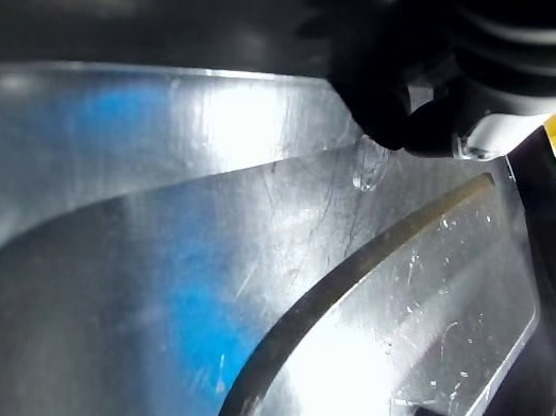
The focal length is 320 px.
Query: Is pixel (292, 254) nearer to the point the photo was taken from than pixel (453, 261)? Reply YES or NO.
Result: YES.
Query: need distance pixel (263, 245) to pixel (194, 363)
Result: 3.3 cm.
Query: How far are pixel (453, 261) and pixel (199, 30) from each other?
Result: 12.8 cm.
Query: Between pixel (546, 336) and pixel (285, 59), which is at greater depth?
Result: Pixel (546, 336).
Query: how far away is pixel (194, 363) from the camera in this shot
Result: 8.0 cm.
